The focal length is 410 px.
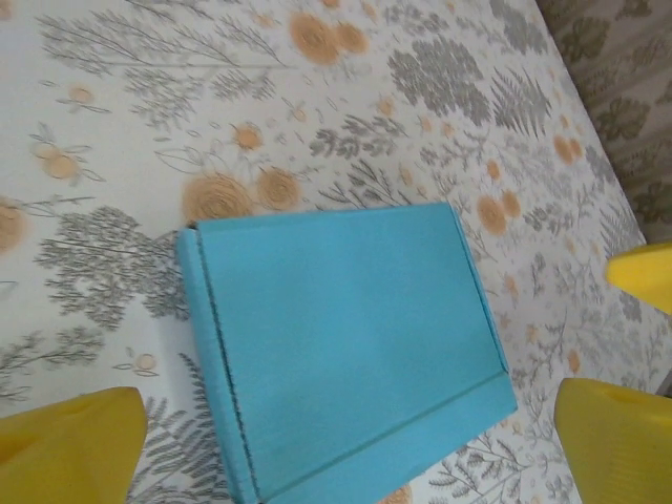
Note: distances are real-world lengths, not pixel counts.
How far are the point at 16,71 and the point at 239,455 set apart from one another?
0.686ft

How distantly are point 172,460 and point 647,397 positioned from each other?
18.5 cm

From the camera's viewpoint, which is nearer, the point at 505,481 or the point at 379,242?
the point at 379,242

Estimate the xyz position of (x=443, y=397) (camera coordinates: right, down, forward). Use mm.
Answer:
(63, 88, 249)

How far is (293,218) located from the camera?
0.226 m

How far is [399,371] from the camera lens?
236mm

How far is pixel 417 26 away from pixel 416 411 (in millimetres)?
366

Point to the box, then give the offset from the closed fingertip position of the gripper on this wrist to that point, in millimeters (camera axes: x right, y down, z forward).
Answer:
(348,336), offset (3, 11, 130)

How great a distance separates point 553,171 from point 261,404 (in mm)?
450

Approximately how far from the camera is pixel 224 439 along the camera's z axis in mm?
181

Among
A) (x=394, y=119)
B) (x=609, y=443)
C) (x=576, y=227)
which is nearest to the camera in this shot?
(x=609, y=443)

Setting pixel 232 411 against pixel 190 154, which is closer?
pixel 232 411

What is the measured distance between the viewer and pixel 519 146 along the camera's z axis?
45.6 cm

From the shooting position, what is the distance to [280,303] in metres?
0.207

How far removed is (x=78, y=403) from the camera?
0.275 feet

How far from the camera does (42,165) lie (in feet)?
0.625

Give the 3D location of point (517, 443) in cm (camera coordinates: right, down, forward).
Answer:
(13.8, 14.8, 31.4)

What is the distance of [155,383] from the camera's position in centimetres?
19.0
